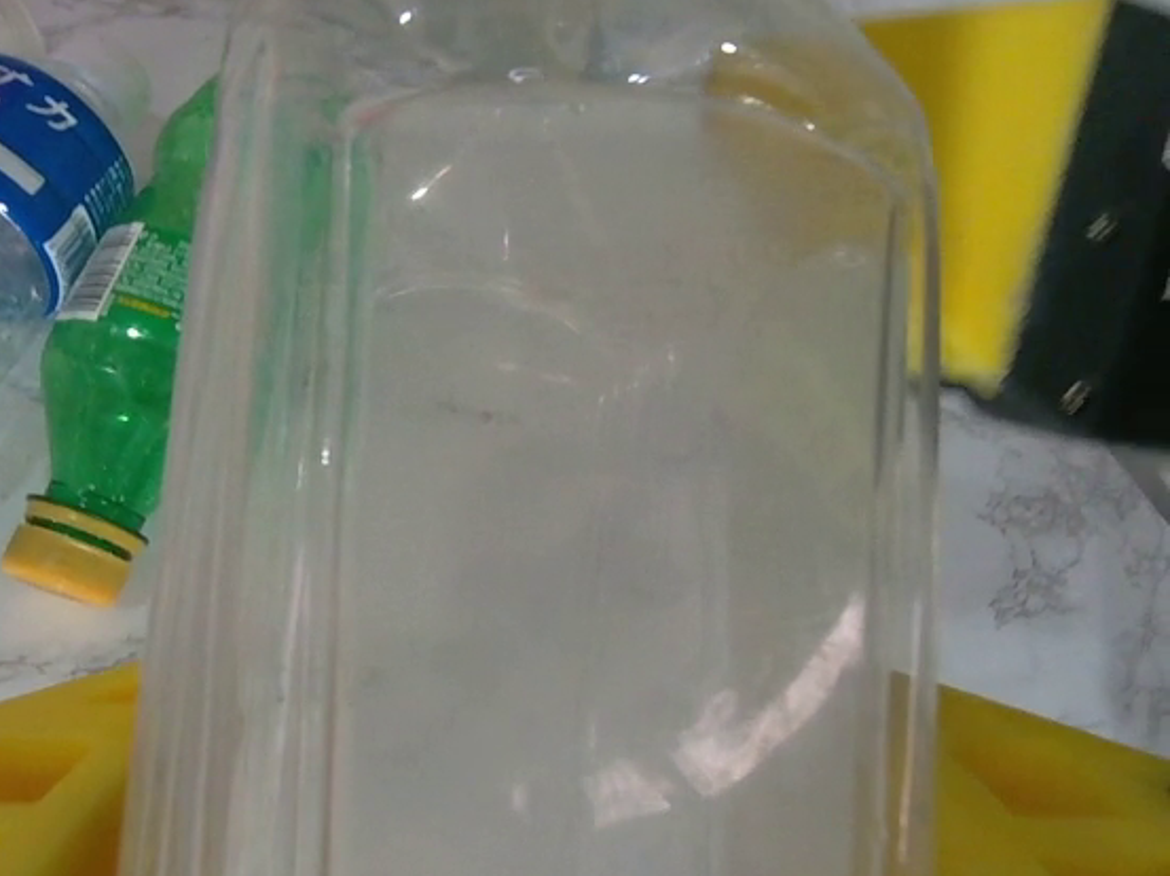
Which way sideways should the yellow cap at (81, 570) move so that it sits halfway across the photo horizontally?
Right.
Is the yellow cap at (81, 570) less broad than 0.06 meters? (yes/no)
Yes.
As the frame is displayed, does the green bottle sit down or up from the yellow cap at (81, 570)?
Up.
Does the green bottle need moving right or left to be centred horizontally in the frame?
Right.
